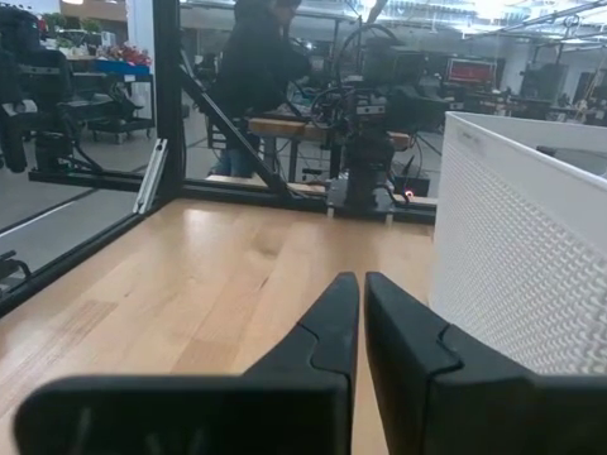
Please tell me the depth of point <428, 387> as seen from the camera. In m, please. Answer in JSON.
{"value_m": 0.061}
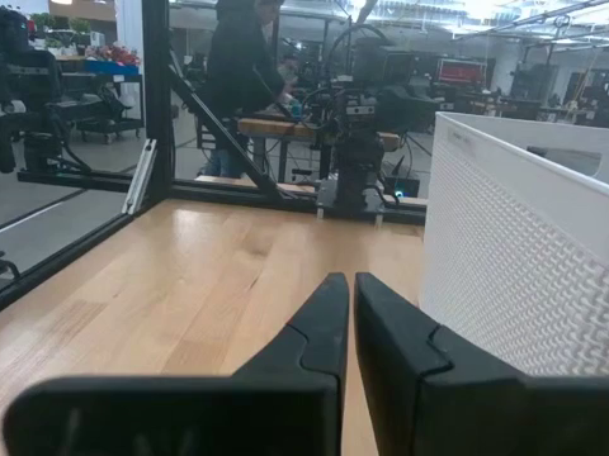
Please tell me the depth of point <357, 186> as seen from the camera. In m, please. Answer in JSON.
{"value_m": 0.749}
